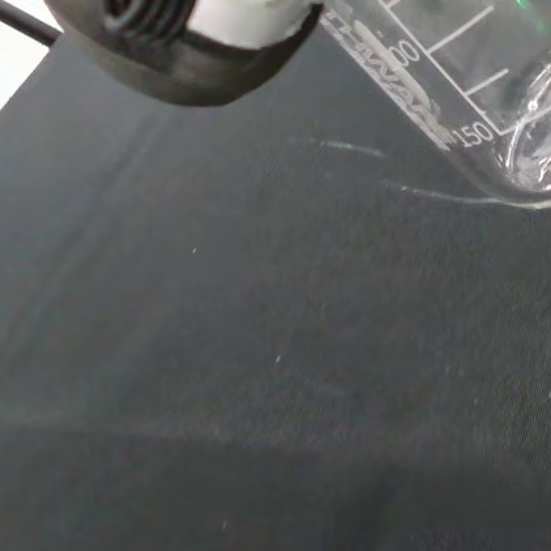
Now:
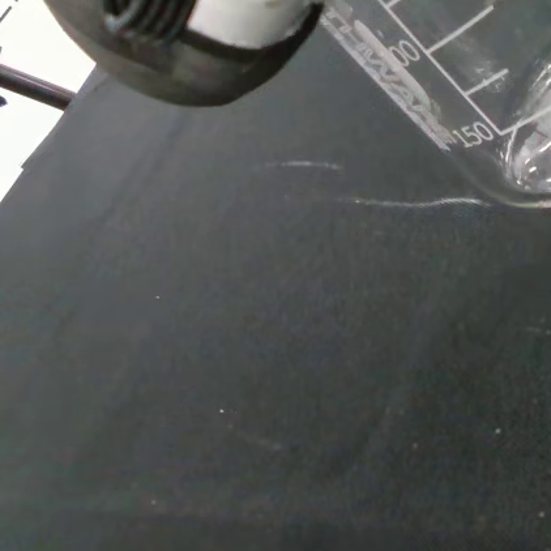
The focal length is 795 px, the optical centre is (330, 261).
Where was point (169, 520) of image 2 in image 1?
[235, 448]
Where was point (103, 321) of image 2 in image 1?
[130, 267]
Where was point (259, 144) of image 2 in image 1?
[287, 117]
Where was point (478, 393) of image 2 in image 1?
[531, 363]
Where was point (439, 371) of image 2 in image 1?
[494, 342]
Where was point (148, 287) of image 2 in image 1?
[177, 240]
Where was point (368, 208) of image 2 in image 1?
[413, 194]
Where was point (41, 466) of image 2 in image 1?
[80, 395]
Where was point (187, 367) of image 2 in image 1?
[234, 318]
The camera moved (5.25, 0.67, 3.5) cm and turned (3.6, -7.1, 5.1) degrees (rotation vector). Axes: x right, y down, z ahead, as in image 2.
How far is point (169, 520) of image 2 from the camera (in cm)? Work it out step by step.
In image 1: (235, 448)
Lens distortion: small
Without the rotation = (235, 448) rotated by (-3.6, 7.1, -5.1) degrees = (352, 504)
Disparity in x = 352 − 169 = 183 px
Pixels from centre = 352 − 330 = 22 px
Depth = (focal length × move right − pixels from centre × move ahead) / disparity = (795 × 5.25 − 22 × 3.5) / 183 = (4173.75 − 77) / 183 = 4096.75 / 183 = 22.4 cm
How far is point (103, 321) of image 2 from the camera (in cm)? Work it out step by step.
In image 1: (130, 267)
Lens distortion: small
Without the rotation = (130, 267) rotated by (-3.6, 7.1, -5.1) degrees = (235, 329)
Disparity in x = 235 − 103 = 132 px
Pixels from centre = 235 − 330 = -95 px
Depth = (focal length × move right − pixels from centre × move ahead) / disparity = (795 × 5.25 − (-95) × 3.5) / 132 = (4173.75 − (-332.5)) / 132 = 4506.25 / 132 = 34.1 cm
